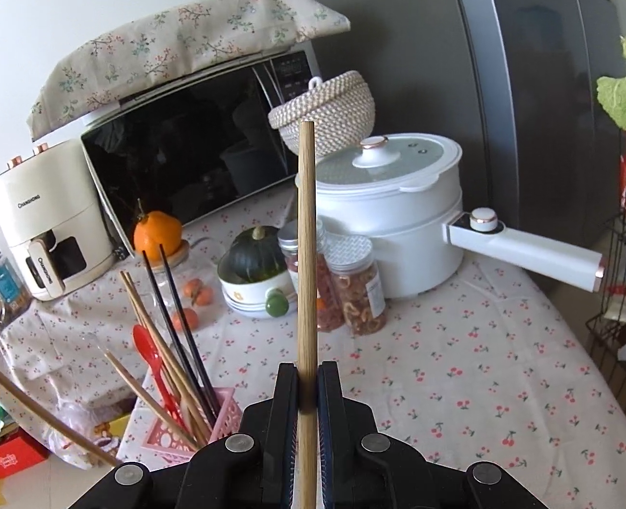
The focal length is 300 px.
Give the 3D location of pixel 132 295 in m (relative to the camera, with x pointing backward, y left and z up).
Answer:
(-0.290, 0.162, -0.035)

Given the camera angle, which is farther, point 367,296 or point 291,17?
point 291,17

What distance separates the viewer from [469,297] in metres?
0.46

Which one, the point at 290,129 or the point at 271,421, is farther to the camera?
the point at 290,129

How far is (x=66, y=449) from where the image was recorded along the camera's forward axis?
53.3 cm

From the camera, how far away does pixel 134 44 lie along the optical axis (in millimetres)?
469

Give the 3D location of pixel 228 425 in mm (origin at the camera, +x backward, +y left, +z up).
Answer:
(-291, 77, -155)

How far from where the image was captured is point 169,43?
49.1 centimetres

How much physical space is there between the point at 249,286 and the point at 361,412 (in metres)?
0.42

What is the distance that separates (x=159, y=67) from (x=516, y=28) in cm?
60.7

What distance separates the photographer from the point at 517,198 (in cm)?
57.3

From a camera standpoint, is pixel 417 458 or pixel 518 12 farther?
pixel 518 12

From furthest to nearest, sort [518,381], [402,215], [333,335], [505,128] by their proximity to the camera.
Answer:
[505,128], [333,335], [402,215], [518,381]

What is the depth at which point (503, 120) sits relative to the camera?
1.717 feet

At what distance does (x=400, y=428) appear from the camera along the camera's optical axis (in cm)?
32.8

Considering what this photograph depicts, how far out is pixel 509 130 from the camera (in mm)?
523

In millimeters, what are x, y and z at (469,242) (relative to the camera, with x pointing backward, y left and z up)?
(-415, -195, 17)

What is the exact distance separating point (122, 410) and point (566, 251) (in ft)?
2.89

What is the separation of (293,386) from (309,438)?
2.5 centimetres

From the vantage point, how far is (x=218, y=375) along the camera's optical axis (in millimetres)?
458

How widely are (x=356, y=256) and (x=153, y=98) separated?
44.5 centimetres

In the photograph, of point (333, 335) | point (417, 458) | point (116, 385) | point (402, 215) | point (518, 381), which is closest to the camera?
point (417, 458)

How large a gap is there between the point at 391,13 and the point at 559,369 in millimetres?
697
